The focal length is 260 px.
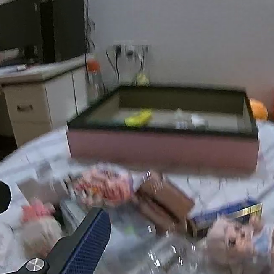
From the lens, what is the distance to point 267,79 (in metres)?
1.283

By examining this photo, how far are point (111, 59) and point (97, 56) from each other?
0.102m

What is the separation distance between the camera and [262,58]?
1.246 metres

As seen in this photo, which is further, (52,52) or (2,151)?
(2,151)

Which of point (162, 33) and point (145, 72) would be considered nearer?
point (162, 33)

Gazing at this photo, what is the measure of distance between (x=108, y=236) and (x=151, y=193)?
4.75 inches

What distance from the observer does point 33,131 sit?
1267mm

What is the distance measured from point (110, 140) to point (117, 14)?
128.0cm

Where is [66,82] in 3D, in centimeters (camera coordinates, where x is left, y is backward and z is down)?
(37.8, -130.4, -28.1)

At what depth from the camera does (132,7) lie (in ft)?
4.499

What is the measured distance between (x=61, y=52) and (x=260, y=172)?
49.37 inches

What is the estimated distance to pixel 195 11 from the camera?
1.268 meters

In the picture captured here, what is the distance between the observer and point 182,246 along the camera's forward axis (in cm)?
21.6

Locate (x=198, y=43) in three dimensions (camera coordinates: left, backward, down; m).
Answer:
(-0.319, -1.336, -0.519)

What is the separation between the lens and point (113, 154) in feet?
1.223

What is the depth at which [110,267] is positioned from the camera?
20.2 centimetres

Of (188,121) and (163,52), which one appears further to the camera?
(163,52)
